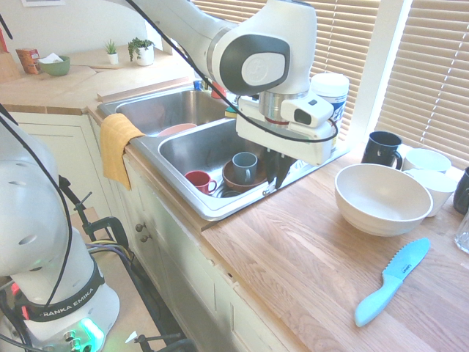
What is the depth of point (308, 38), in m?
0.417
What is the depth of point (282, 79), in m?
0.421
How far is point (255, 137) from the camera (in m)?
0.571
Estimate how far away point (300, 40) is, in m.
0.415
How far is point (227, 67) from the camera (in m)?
0.388
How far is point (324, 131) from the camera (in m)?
0.467
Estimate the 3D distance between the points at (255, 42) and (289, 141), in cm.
19.4
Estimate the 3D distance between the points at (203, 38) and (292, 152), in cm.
24.0
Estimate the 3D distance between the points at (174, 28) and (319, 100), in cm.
25.7
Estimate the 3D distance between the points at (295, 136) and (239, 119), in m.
0.126
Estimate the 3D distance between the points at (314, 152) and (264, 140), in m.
0.105
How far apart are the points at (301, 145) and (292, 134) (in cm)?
2.6
